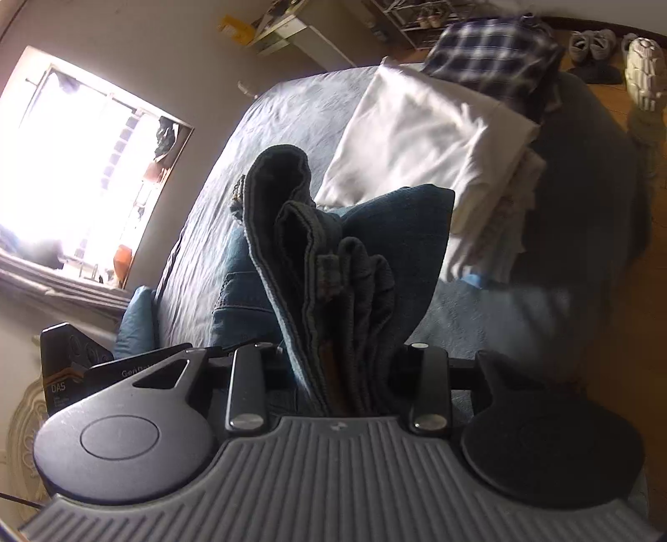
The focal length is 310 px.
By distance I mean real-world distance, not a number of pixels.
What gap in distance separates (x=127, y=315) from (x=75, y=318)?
34.90 inches

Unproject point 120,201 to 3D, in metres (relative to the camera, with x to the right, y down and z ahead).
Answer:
(-1.922, -0.546, 2.218)

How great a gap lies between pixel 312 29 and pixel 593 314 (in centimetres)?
182.4

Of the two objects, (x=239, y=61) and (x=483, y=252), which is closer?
(x=483, y=252)

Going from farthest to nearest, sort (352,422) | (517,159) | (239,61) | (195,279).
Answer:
1. (239,61)
2. (195,279)
3. (517,159)
4. (352,422)

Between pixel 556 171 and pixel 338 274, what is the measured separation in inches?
19.00

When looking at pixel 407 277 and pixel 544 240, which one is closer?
pixel 407 277

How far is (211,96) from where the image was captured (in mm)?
1910

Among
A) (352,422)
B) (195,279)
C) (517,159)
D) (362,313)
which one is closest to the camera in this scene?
(352,422)

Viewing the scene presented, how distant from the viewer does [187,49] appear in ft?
5.35

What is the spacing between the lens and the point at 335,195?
50.2 centimetres

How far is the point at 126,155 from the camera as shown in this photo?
6.921 feet

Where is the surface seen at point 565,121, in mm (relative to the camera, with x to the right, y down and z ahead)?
(398, -251, 399)

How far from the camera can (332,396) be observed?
89 millimetres

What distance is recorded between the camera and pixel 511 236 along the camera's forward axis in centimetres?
39.3

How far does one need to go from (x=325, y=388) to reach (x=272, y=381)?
0.053ft

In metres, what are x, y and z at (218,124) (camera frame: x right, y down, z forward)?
(-0.895, -1.043, 2.038)

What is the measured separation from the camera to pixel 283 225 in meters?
0.10

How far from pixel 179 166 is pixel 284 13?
4.275 ft

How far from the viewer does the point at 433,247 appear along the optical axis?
113mm

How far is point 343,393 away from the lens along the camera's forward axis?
0.298 feet

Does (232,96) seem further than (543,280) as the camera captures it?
Yes

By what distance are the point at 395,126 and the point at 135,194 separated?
2693 millimetres
